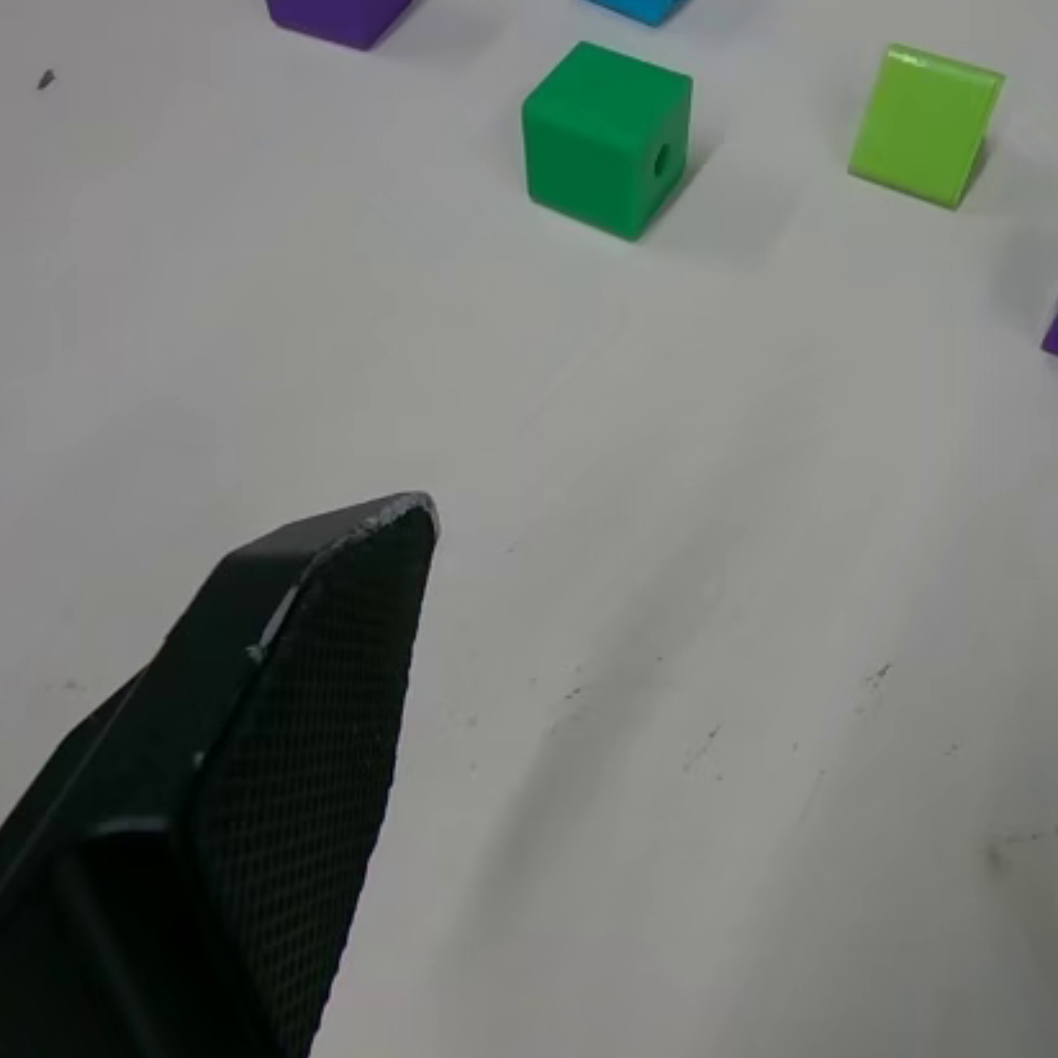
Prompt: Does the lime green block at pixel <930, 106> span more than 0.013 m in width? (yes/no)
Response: Yes.

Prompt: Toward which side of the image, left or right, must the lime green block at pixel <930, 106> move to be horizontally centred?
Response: Left.

